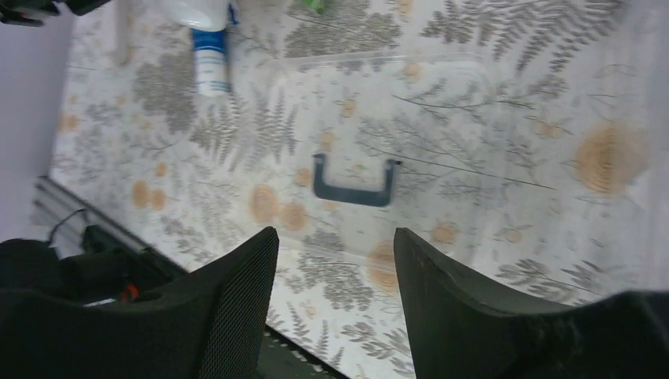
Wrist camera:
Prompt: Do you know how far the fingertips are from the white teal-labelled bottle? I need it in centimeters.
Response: 27.6 centimetres.

